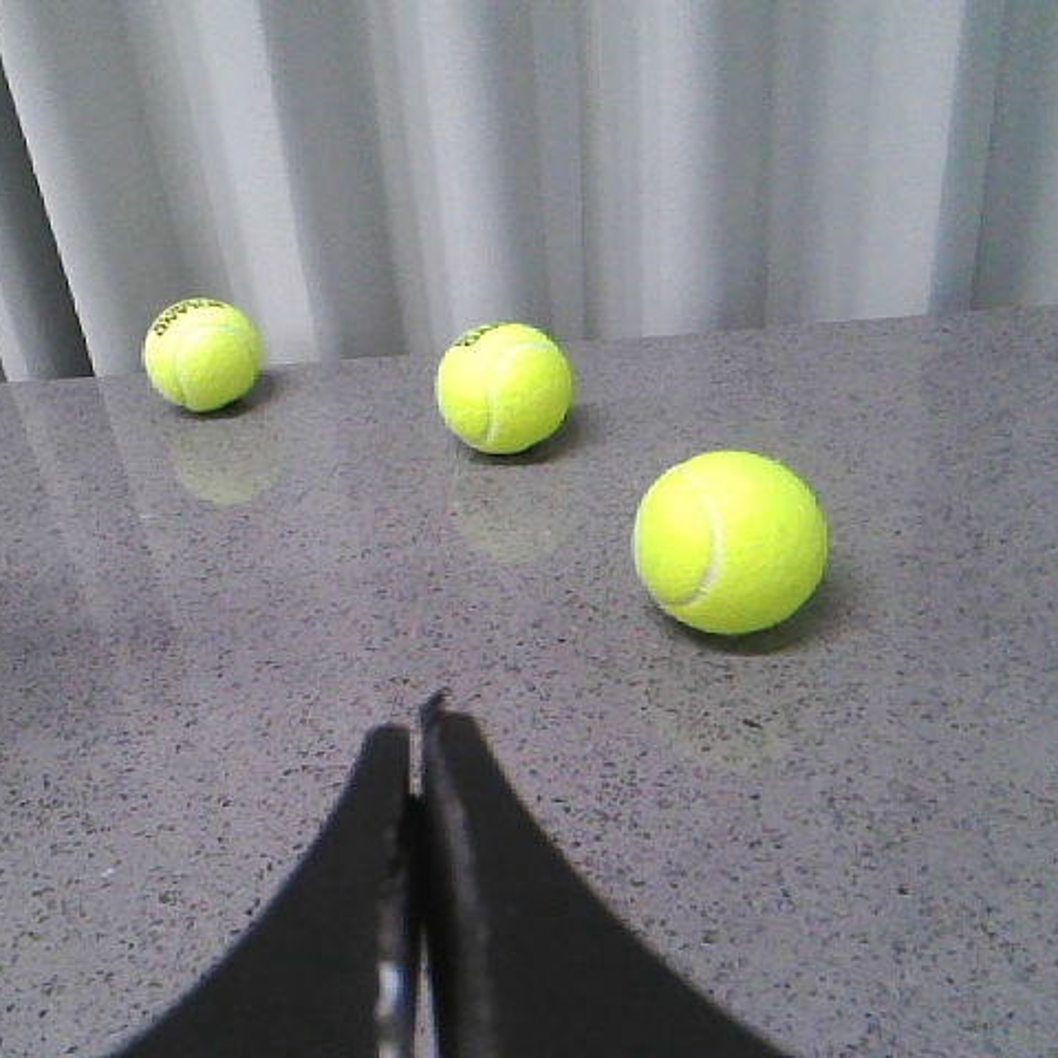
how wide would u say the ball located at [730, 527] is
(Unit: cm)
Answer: 6.5 cm
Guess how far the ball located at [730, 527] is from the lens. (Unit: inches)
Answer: Maybe 14.5 in.
